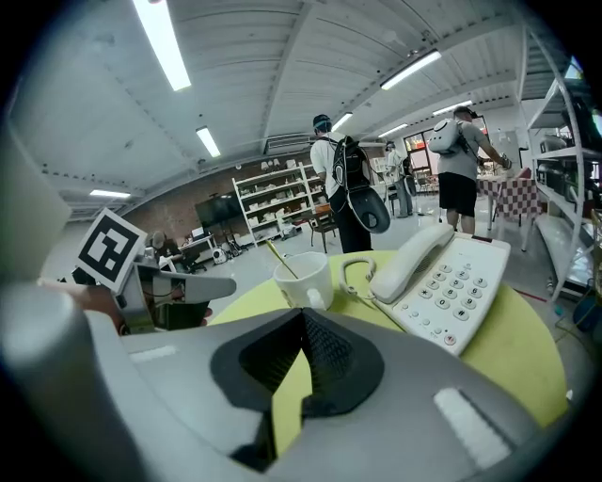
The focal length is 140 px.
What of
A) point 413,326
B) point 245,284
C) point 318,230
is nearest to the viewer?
point 413,326

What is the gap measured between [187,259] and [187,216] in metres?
1.379

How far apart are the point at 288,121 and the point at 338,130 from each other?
5.615 feet

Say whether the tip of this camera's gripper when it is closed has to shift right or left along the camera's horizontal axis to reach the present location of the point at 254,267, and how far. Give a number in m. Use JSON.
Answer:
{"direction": "left", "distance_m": 0.840}

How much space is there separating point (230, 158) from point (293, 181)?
1929 millimetres

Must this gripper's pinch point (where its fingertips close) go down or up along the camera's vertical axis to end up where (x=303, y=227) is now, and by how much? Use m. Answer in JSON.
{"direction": "up", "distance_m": 0.370}

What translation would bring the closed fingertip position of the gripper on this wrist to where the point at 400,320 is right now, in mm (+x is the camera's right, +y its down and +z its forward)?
(128, 49, 36)

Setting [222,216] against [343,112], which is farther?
[222,216]

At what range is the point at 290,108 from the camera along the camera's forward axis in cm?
224.4

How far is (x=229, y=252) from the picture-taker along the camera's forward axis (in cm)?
338.7

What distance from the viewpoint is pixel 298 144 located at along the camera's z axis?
357.5cm

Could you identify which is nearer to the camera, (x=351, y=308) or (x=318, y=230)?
(x=351, y=308)

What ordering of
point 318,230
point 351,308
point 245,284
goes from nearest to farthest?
point 351,308
point 245,284
point 318,230

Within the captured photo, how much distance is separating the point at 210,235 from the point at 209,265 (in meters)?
0.770

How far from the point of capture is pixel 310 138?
144.25 inches

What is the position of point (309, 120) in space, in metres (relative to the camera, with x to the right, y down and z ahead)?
(0.164, -2.901, 2.866)

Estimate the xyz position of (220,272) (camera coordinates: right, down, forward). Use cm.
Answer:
(-165.6, 67.4, 257.4)

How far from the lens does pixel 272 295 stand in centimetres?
32.6

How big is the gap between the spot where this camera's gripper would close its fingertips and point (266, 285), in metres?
0.300

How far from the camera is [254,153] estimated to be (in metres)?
3.704

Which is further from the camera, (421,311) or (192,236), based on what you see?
(192,236)

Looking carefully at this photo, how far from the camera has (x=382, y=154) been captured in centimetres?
444.6

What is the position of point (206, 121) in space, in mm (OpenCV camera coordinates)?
(-1693, -2050, 1770)

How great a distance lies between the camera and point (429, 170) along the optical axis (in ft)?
11.463

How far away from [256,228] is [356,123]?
4.168 m

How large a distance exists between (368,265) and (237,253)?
139.39 inches

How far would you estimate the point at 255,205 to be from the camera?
3611 millimetres
